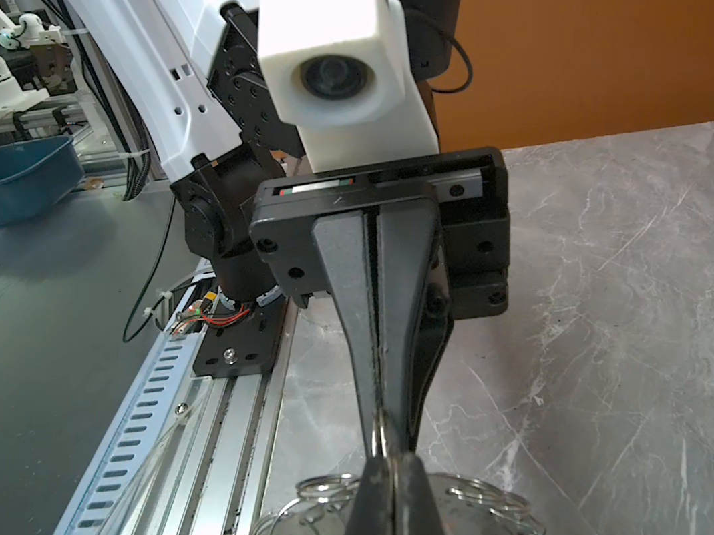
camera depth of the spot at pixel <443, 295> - 7.1 in
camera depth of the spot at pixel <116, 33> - 13.2 in
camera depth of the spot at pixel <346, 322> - 5.8 in
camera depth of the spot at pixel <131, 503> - 13.2 in
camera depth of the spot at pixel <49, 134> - 43.9 in
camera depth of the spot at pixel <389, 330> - 5.6 in
